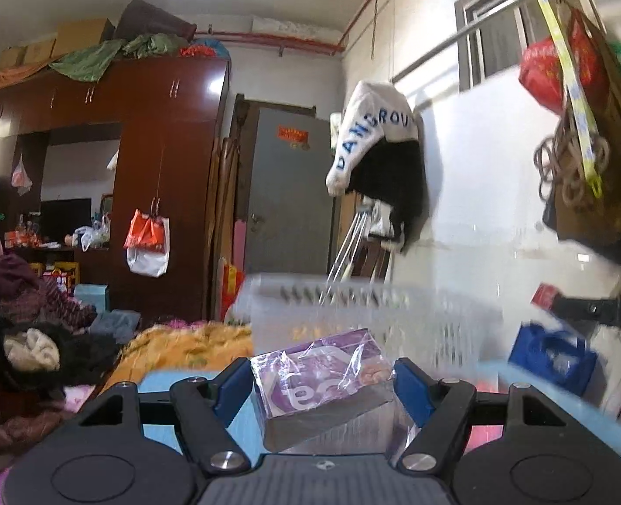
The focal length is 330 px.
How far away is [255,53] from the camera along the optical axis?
283.7cm

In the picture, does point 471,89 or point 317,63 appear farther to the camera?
point 317,63

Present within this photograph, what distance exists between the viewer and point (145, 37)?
6.885ft

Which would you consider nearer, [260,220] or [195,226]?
[195,226]

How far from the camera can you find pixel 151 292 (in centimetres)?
228.3

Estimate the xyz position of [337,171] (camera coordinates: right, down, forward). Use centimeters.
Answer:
(11.1, -34.5, 134.8)

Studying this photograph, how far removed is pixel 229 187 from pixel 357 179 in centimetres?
162.9

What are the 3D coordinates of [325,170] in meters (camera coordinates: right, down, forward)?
(0.136, -0.744, 2.899)

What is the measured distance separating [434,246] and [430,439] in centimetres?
141.4

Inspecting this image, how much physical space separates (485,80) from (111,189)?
2.917m

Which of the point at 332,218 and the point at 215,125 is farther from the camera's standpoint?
the point at 332,218

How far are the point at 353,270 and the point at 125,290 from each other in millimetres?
1730

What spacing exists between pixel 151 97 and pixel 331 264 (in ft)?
6.992

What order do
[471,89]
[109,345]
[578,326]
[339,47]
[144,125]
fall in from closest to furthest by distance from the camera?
1. [578,326]
2. [109,345]
3. [471,89]
4. [144,125]
5. [339,47]

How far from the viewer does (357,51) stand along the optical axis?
250.7 cm

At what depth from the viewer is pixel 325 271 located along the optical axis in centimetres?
294.1

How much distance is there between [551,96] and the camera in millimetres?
577

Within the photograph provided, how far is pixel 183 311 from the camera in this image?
2.355 metres

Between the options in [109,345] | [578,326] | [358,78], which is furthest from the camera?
[358,78]

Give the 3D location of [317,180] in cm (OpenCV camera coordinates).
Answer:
(5.8, -64.5, 288.6)

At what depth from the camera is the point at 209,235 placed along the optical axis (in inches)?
99.52

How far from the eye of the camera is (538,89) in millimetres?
606

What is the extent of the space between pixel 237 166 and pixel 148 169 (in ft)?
2.681
